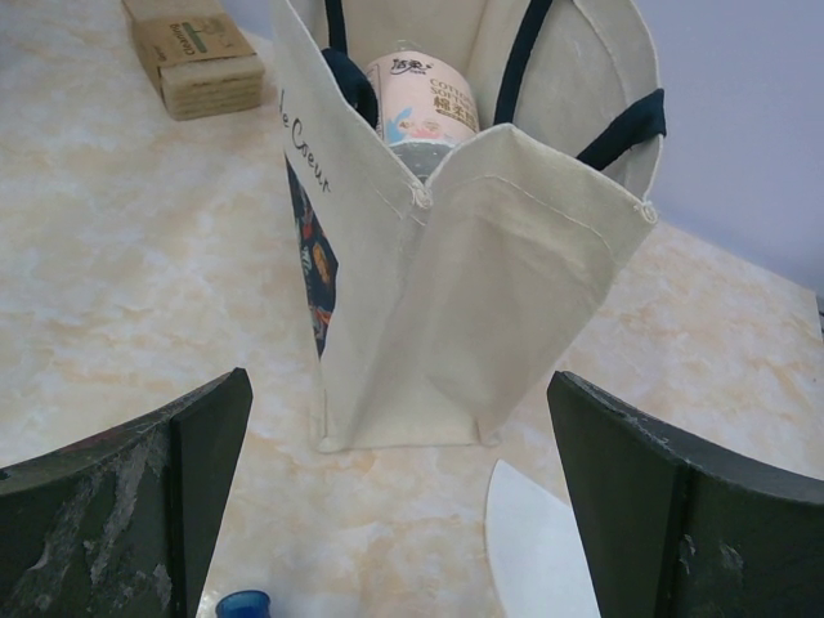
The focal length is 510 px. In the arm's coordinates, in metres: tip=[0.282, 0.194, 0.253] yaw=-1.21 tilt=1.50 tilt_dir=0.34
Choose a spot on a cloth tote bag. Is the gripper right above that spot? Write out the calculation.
Cloth tote bag: pixel (453, 283)
Going straight down, the gripper lands at: (324, 544)
Gap right in the picture ≈ 0.047 m
Gap up in the picture ≈ 0.108 m
Picture right, in the arm's axes = (cos(yaw), sin(yaw)) = (cos(-1.21), sin(-1.21)) = (0.353, -0.936)
Picture up, in the arm's axes = (-sin(yaw), cos(yaw)) = (0.936, 0.353)
Move = gap right * picture right + gap up * picture up = 0.047 * (0.353, -0.936) + 0.108 * (0.936, 0.353) = (0.118, -0.006) m
Goal = tip + move = (0.282, 0.194) + (0.118, -0.006) = (0.400, 0.188) m
Distance to move = sqrt(0.118^2 + (-0.006)^2) = 0.118 m
Lined up (within 0.02 m)? 0.118 >= 0.02, so no
